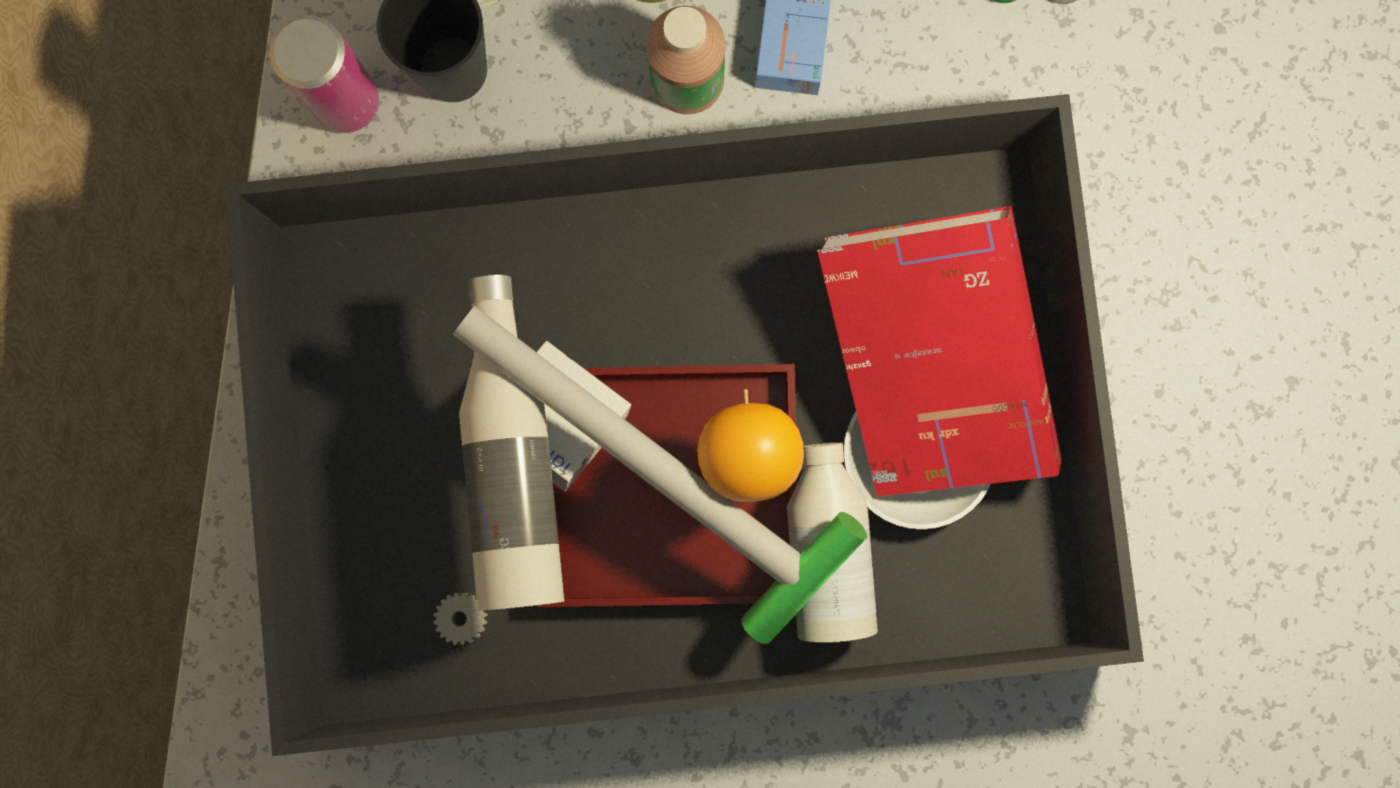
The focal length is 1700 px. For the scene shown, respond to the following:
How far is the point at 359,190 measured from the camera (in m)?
1.222

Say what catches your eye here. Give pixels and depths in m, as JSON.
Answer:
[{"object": "cup", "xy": [436, 44], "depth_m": 1.325}, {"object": "hammer", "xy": [676, 481], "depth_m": 1.174}]

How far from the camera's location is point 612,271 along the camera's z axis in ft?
4.291

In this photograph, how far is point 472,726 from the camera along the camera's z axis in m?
1.160

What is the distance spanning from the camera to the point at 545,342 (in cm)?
124.9

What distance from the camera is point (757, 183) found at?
131.4 cm

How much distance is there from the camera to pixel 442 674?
1.279 m

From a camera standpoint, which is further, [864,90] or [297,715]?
[864,90]

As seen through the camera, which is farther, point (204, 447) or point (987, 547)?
point (204, 447)

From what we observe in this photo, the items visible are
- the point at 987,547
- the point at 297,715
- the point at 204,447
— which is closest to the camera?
the point at 297,715

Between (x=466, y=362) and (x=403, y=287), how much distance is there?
3.01 inches

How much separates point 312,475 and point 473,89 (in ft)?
1.052

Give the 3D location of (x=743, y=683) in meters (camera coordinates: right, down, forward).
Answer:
(0.032, 0.212, 1.240)

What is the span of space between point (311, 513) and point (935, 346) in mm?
488

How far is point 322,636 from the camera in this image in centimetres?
128.2

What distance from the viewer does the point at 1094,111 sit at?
4.332ft

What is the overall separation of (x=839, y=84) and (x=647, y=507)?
36.2 cm

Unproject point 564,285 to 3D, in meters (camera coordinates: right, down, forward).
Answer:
(-0.104, -0.084, 1.307)
